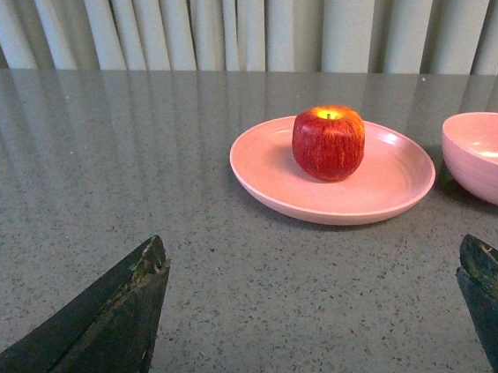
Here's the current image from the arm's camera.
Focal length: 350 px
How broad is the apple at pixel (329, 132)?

In reality, the apple at pixel (329, 132) is 66 millimeters wide.

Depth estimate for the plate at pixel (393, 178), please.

The z-distance from the camera to the plate at pixel (393, 178) is 348 millimeters.

